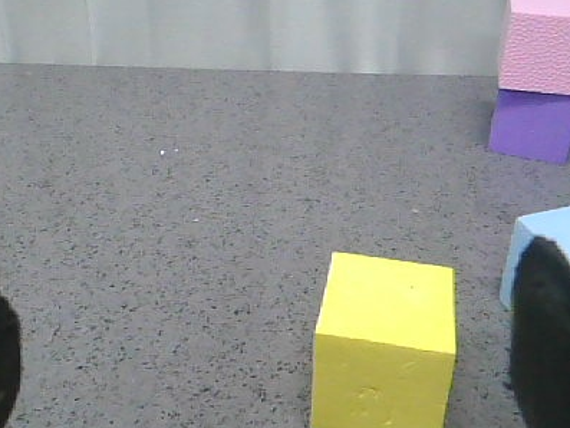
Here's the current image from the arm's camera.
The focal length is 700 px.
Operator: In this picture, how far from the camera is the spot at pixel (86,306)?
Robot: about 41.3 cm
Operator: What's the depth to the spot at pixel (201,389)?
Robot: about 36.2 cm
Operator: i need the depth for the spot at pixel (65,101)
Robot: about 65.0 cm
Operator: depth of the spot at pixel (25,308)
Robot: about 41.1 cm
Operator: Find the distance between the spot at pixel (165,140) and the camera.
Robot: about 58.7 cm
